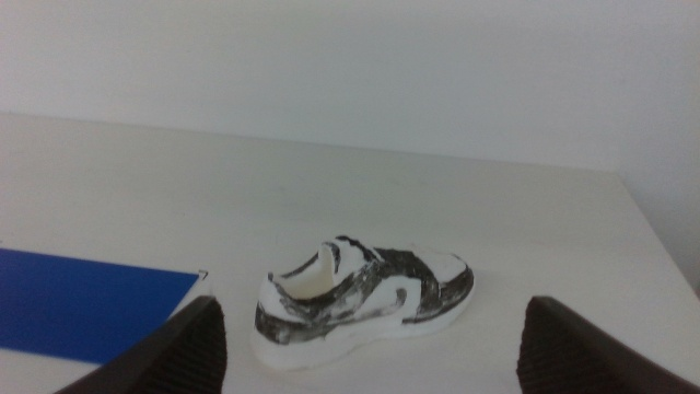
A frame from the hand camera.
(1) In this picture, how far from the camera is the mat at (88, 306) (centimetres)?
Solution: I'd estimate 36.5 centimetres.
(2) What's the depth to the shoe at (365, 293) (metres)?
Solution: Close to 0.333 metres.
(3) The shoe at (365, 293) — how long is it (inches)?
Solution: I'd put the shoe at (365, 293) at 6.5 inches.
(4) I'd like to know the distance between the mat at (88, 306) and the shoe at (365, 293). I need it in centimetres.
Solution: Just about 20.6 centimetres.
